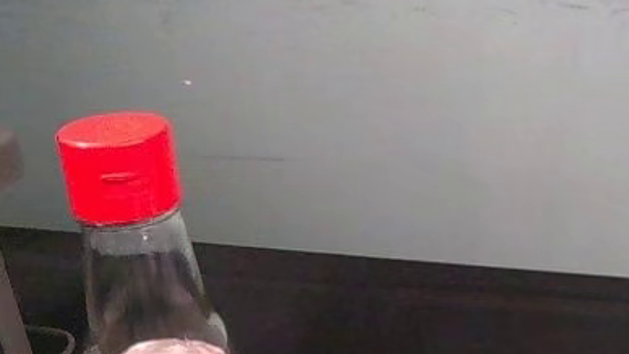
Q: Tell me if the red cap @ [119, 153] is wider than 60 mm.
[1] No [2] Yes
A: 1
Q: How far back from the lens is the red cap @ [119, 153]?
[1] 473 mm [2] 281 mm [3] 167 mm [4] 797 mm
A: 3
